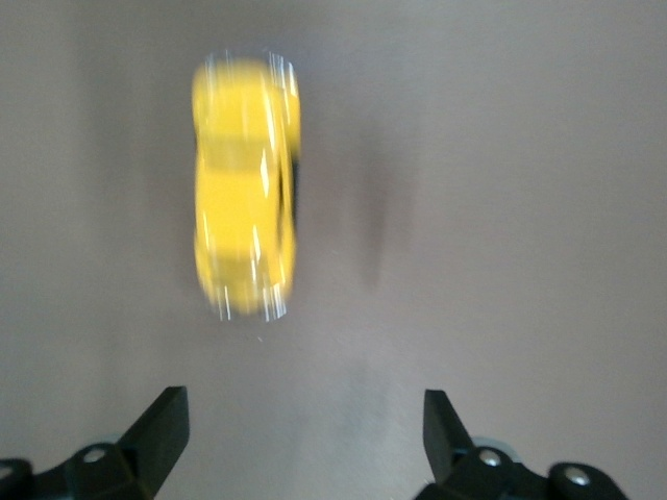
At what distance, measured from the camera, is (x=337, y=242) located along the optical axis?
19.6 centimetres

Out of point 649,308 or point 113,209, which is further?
point 649,308

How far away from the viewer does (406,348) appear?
0.686 ft

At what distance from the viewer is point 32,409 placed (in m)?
0.201

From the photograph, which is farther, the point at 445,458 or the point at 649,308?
the point at 649,308

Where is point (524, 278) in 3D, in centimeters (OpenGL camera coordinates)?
(9.7, -1.4, -20.6)

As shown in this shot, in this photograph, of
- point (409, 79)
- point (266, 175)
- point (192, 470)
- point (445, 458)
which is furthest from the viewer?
point (192, 470)

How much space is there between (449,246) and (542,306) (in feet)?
0.200

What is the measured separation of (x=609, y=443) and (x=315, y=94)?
0.249 m

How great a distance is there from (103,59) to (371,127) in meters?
0.122

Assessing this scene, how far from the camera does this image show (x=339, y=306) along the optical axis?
202 mm

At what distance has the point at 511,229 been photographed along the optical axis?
201mm

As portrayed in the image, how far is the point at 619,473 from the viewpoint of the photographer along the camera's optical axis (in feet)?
0.761

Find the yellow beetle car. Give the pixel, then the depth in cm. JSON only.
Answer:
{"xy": [245, 228], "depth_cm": 14.5}

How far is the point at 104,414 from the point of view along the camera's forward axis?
0.204 meters

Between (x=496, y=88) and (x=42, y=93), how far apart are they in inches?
8.07

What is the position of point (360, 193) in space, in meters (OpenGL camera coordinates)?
(0.011, 0.028, -0.193)

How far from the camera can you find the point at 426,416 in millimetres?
140
